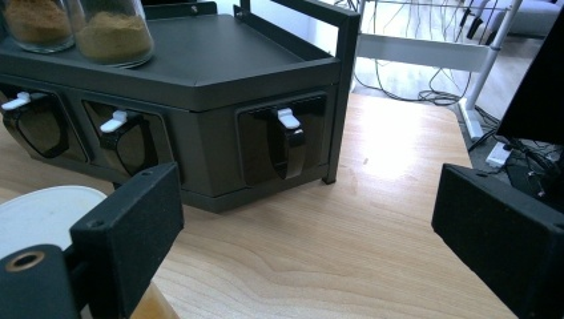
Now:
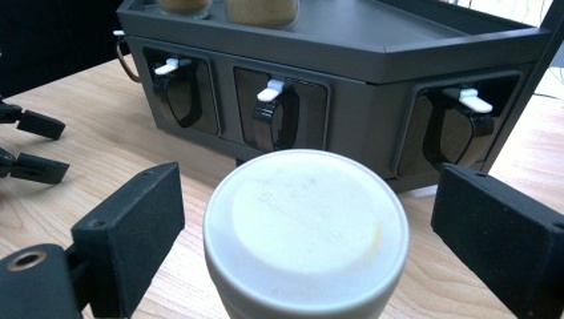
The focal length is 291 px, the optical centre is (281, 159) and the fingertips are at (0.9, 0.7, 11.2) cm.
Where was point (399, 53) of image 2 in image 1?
[208, 86]
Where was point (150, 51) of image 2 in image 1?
[4, 85]
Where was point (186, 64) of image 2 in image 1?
[41, 97]
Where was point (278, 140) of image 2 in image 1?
[143, 162]
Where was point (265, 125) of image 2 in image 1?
[112, 153]
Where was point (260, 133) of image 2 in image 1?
[111, 160]
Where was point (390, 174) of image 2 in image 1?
[242, 184]
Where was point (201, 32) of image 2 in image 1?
[46, 68]
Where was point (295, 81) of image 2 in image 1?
[136, 111]
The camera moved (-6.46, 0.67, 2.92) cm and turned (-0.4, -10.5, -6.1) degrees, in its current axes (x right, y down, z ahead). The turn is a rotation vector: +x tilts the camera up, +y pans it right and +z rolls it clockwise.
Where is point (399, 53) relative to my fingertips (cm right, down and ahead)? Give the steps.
Same point in image 1: (208, 86)
Lens distortion: small
Corrected for the turn = (208, 86) rotated by (0.4, 10.5, 6.1) degrees = (271, 81)
Parallax in x = 271 - 399 = -128 px
Pixels from centre = 271 - 281 = -10 px
Depth = (focal length · move right - pixels from centre · move ahead) / parallax = (291 · (-6.46) - (-10) · 2.92) / (-128) = (-1879.86 - (-29.2)) / (-128) = -1850.66 / (-128) = 14.5 cm
Right of the camera = (x - centre x) · depth / focal length = (399 - 281) · 14.5 / 291 = 5.9 cm
Down from the camera = (y - centre y) · depth / focal length = (53 - 159) · 14.5 / 291 = -5.3 cm
Offset = (right, down, depth) - fingertips = (5.9, -5.3, 14.5) - (0.9, 0.7, 11.2) = (5.0, -6.0, 3.3) cm
Between the fingers? no
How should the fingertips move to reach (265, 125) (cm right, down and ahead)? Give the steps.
Same point in image 1: (112, 153)
Lens distortion: small
Corrected for the turn = (112, 153) rotated by (0.4, 10.5, 6.1) degrees = (179, 138)
Parallax in x = 179 - 265 = -86 px
Pixels from centre = 179 - 281 = -102 px
Depth = (focal length · move right - pixels from centre · move ahead) / parallax = (291 · (-6.46) - (-102) · 2.92) / (-86) = (-1879.86 - (-297.84)) / (-86) = -1582.02 / (-86) = 18.4 cm
Right of the camera = (x - centre x) · depth / focal length = (265 - 281) · 18.4 / 291 = -1.0 cm
Down from the camera = (y - centre y) · depth / focal length = (125 - 159) · 18.4 / 291 = -2.1 cm
Offset = (right, down, depth) - fingertips = (-1.0, -2.1, 18.4) - (0.9, 0.7, 11.2) = (-1.9, -2.8, 7.2) cm
Between the fingers? no
